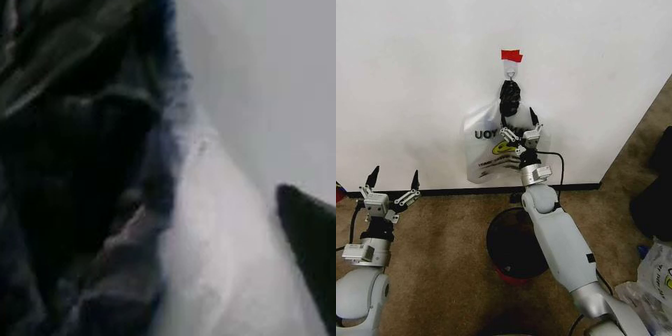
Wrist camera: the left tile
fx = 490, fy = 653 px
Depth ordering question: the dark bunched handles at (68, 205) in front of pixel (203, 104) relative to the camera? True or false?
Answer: true
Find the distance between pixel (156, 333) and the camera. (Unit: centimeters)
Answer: I'd say 13.9 cm.
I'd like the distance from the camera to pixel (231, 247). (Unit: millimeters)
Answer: Its depth is about 140 mm.
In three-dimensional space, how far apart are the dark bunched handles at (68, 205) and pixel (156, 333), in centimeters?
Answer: It comes to 3.7 cm.
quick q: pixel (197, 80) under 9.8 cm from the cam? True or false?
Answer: false
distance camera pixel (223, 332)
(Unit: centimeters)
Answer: About 13.5 cm.
